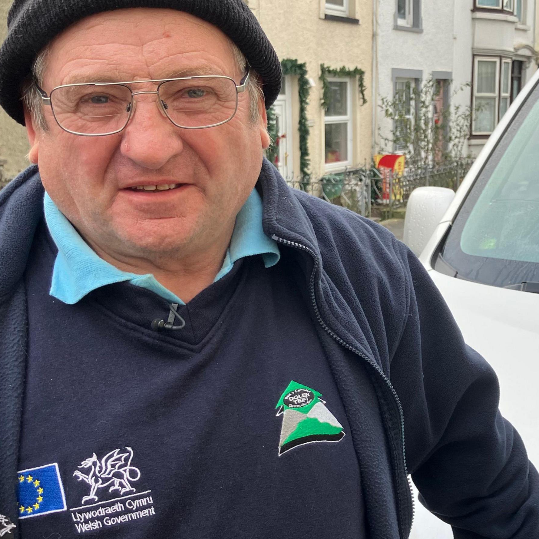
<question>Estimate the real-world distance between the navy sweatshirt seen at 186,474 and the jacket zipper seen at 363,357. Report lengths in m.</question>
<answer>Close to 0.172 metres.</answer>
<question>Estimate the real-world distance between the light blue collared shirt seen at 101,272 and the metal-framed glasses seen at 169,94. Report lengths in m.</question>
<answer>Close to 0.147 metres.</answer>
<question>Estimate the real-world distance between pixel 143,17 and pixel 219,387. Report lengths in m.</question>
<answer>Close to 0.283 metres.</answer>
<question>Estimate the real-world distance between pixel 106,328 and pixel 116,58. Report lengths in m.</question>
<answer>Close to 0.202 metres.</answer>
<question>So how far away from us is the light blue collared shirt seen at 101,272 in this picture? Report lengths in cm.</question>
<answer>The light blue collared shirt seen at 101,272 sits about 94.5 centimetres away.</answer>
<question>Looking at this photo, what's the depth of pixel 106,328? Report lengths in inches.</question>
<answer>Roughly 37.5 inches from the viewpoint.</answer>
